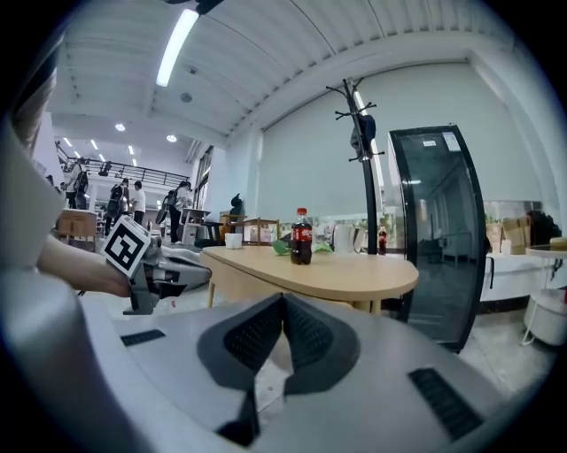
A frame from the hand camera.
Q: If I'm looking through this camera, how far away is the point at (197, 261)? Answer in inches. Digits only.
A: 42.5
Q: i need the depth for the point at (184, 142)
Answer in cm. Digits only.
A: 552.5
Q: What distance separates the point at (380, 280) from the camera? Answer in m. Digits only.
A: 0.198
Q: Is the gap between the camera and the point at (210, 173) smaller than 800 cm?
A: yep
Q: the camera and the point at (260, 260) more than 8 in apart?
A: yep
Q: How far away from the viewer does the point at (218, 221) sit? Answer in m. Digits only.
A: 2.778
